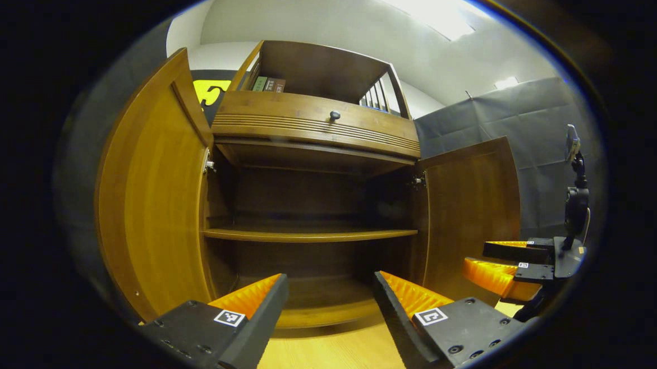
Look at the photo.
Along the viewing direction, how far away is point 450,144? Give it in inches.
42 in

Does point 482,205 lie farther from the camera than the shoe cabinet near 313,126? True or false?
false

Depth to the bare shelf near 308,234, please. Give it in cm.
38 cm

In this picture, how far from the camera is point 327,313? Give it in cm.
39 cm

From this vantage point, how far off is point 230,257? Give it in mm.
529 mm

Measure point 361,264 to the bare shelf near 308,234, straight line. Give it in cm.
53 cm

